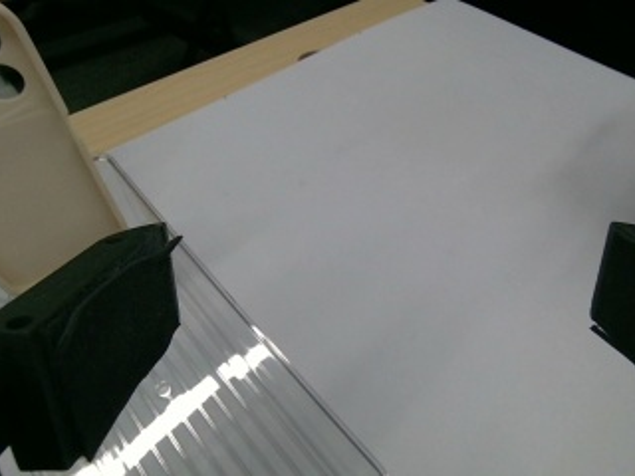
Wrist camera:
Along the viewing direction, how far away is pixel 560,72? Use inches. 19.5 in.
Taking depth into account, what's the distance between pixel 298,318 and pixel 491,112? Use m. 0.310 m.
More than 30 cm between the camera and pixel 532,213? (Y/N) Y.
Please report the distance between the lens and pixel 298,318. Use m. 0.293 m.
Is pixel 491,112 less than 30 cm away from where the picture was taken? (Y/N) N.
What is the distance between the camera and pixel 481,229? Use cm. 34.3 cm.
